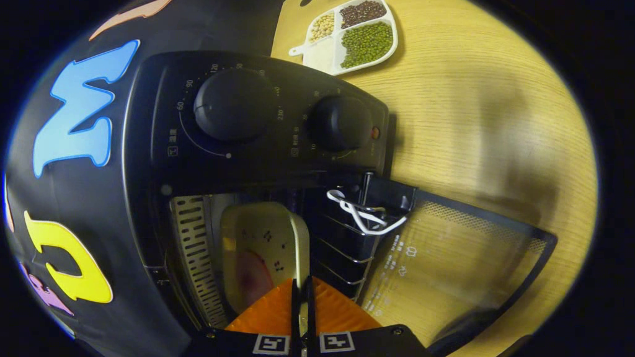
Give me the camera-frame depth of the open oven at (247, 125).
Around 7.6 centimetres.
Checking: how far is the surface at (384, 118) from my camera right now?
Around 15.6 centimetres.
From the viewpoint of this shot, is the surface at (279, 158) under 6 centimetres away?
No.
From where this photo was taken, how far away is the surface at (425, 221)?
Around 15.2 centimetres.
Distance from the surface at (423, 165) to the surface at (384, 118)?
Around 5.7 centimetres.
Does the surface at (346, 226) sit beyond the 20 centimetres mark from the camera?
No.
